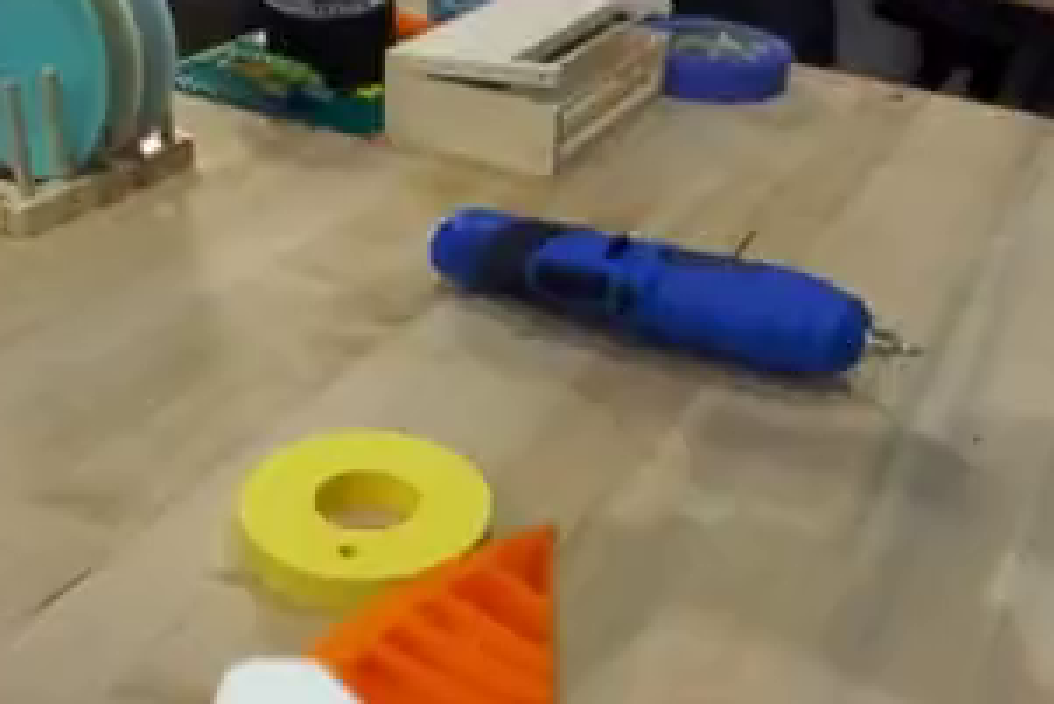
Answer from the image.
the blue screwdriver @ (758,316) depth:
0.548m
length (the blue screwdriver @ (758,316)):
0.228m
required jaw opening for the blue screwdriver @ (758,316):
0.043m
